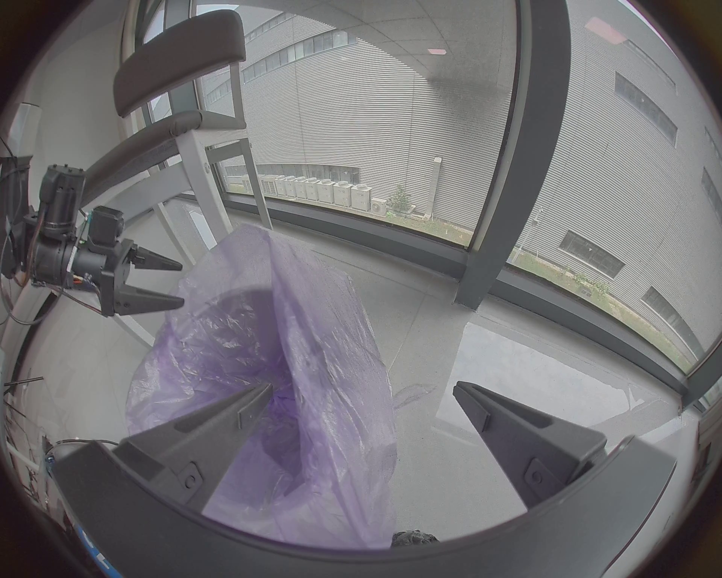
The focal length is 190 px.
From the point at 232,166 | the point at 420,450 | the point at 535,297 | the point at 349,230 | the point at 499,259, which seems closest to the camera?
the point at 420,450

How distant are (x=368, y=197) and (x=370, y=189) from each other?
2.8cm

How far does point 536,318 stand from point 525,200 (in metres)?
0.360

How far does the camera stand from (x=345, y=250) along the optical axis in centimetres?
63.5

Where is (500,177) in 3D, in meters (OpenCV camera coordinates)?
(0.272, -0.215, 0.293)

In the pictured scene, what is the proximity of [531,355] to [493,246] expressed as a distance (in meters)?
0.285

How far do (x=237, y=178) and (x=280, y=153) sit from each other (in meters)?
0.464

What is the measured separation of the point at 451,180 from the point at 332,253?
1.338ft

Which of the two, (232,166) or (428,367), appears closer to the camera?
(428,367)

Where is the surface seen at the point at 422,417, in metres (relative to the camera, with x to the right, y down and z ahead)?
(0.116, 0.234, 0.309)

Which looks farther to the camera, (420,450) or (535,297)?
(535,297)

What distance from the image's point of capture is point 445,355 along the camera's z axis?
385 mm

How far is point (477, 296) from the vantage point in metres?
0.411

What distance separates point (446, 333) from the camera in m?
0.418

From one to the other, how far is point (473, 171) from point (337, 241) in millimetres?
468

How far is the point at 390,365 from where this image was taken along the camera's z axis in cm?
38.3

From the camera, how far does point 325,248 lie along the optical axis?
65.0cm

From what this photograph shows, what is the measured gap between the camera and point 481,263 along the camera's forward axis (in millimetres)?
357

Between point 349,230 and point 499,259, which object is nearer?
point 499,259

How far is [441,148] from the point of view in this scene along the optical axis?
38.6cm

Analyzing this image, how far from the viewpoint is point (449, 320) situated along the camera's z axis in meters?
0.440

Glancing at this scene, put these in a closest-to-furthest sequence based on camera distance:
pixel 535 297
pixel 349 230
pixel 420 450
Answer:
pixel 420 450, pixel 535 297, pixel 349 230

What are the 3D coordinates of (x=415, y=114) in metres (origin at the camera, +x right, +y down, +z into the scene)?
(0.135, -0.415, 0.359)
